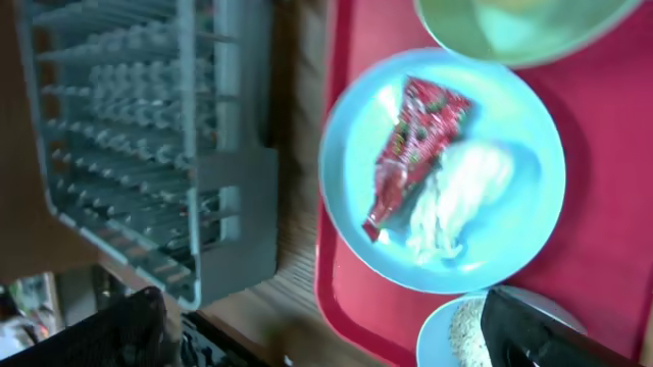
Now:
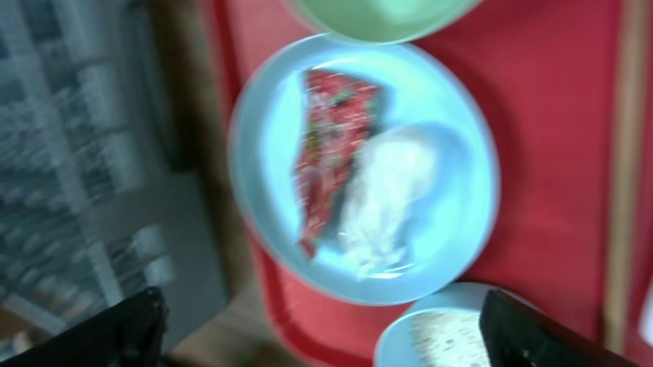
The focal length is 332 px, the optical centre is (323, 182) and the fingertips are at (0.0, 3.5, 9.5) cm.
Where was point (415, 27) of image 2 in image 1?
[516, 55]
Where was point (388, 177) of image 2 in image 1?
[466, 177]
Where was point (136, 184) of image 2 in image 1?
[232, 147]
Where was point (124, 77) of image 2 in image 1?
[246, 59]
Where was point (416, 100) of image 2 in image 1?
[502, 120]
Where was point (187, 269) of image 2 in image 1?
[250, 232]
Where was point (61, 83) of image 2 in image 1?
[201, 51]
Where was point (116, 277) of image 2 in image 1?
[200, 222]
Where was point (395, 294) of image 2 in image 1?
[443, 285]
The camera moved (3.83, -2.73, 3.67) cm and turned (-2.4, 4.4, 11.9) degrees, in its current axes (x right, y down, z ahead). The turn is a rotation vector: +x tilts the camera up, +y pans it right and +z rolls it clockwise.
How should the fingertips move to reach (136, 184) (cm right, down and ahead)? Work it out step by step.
Match in image 1: (232, 147)
Lens distortion: small
Corrected for the turn = (232, 147) rotated by (2.4, -4.4, -11.9) degrees = (197, 155)
Disparity in x = 197 − 136 = 61 px
Pixels from centre = 197 − 323 = -126 px
Depth = (focal length × move right − pixels from centre × move ahead) / disparity = (332 × 3.83 − (-126) × 3.67) / 61 = (1271.56 − (-462.42)) / 61 = 1733.98 / 61 = 28.4 cm
Right of the camera = (x − centre x) × depth / focal length = (136 − 323) × 28.4 / 332 = -16.0 cm
Down from the camera = (y − centre y) × depth / focal length = (184 − 182) × 28.4 / 332 = 0.2 cm
From the fingertips = (right, down, depth) − fingertips = (-16.0, 0.2, 28.4) − (0.0, 3.5, 9.5) = (-16.0, -3.3, 18.9) cm
Would closing now pinch that exact spot? no
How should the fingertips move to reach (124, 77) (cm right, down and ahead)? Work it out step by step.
Match in image 1: (246, 59)
Lens distortion: small
Corrected for the turn = (246, 59) rotated by (2.4, -4.4, -11.9) degrees = (191, 62)
Disparity in x = 191 − 124 = 67 px
Pixels from centre = 191 − 323 = -132 px
Depth = (focal length × move right − pixels from centre × move ahead) / disparity = (332 × 3.83 − (-132) × 3.67) / 67 = (1271.56 − (-484.44)) / 67 = 1756 / 67 = 26.2 cm
Right of the camera ≈ -15.9 cm
Down from the camera ≈ -8.3 cm
From the fingertips = (right, down, depth) − fingertips = (-15.9, -8.3, 26.2) − (0.0, 3.5, 9.5) = (-15.9, -11.8, 16.7) cm
Would closing now pinch that exact spot? no
